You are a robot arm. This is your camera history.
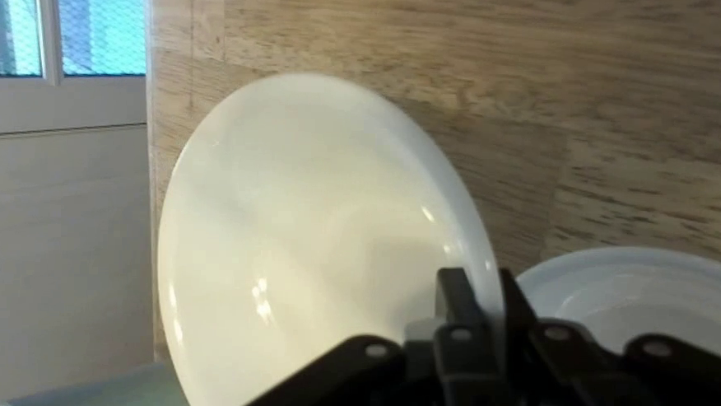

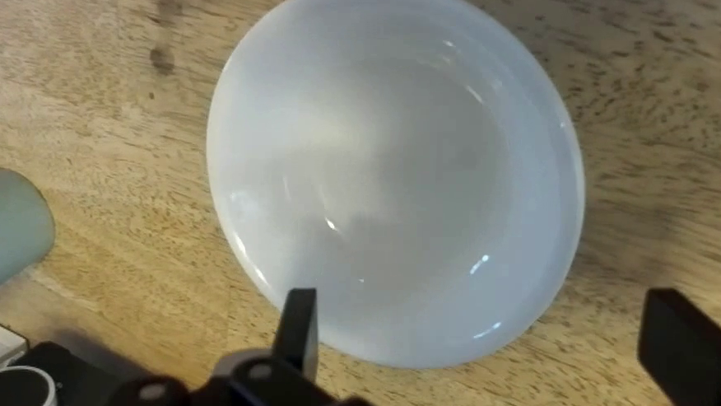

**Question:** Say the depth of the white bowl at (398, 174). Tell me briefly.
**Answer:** The white bowl at (398, 174) sits 23.7 cm from the camera.

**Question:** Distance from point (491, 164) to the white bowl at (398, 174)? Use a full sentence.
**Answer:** In the real scene, the white bowl at (398, 174) and point (491, 164) are separated by 3.8 cm, point to point.

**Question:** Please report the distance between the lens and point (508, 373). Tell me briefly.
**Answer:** The distance from the camera to point (508, 373) is 25.1 cm.

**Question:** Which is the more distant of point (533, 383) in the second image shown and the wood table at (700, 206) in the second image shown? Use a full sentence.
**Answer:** Of point (533, 383) in the second image shown and the wood table at (700, 206) in the second image shown, the one farther from the camera is point (533, 383) in the second image shown.

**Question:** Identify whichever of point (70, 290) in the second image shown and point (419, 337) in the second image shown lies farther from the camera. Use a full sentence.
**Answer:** Of point (70, 290) in the second image shown and point (419, 337) in the second image shown, the one farther from the camera is point (70, 290) in the second image shown.

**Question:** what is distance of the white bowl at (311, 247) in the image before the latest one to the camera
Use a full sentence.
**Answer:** From where the picture was taken, the white bowl at (311, 247) in the image before the latest one is about 20.8 cm away.

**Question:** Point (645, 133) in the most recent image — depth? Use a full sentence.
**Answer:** The z-distance from the camera to point (645, 133) in the most recent image is 19.7 cm.

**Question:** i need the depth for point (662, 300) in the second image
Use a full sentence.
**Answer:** The distance between the lens and point (662, 300) in the second image is 14.7 cm.

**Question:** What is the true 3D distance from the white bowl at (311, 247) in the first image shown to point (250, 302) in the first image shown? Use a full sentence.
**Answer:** The real-world distance between the white bowl at (311, 247) in the first image shown and point (250, 302) in the first image shown is approximately 3.3 cm.

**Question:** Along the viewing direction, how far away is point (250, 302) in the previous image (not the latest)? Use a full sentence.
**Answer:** The estimated depth of point (250, 302) in the previous image (not the latest) from the camera is 21.9 cm.

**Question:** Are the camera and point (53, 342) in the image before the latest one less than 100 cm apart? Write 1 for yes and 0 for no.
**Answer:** 0

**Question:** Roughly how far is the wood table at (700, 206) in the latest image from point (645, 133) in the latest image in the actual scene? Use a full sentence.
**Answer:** Taking depth into account, the wood table at (700, 206) in the latest image and point (645, 133) in the latest image are 3.1 cm apart.

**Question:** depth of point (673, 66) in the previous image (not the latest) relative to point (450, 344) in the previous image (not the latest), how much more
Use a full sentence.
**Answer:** The camera's distance to point (673, 66) in the previous image (not the latest) is greater than its distance to point (450, 344) in the previous image (not the latest) by 7.3 cm.

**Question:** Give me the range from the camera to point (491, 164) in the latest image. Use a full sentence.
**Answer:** Looking through the camera, point (491, 164) in the latest image is about 21.8 cm away.

